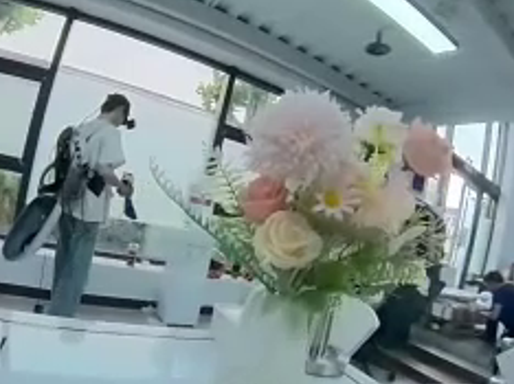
**To grasp the flower at (284, 240), what opening width is needed (inches)?**
1.6 inches

**How far does the flower at (284, 240) lie from the point of view of this shot (inches)?**
8.2 inches

